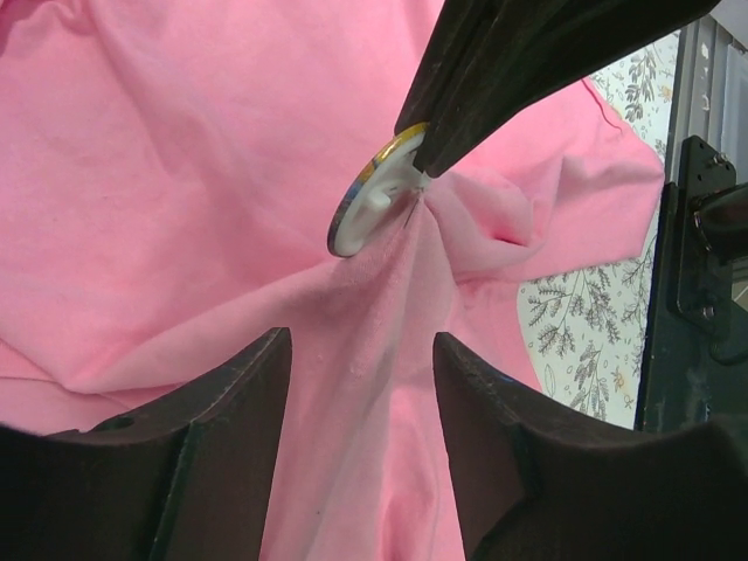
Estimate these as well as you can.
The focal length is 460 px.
How much more must the gripper move forward for its fingers to be level with the pink fabric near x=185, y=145, in millimeters?
124mm
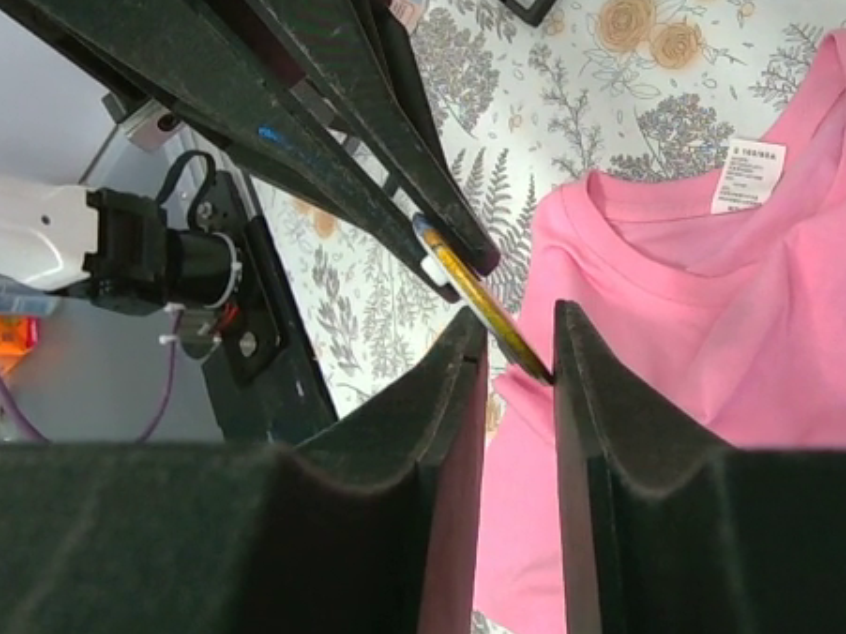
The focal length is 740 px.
How much more must the gripper move forward for its fingers to be level with the white label near x=751, y=171, in millimeters?
179mm
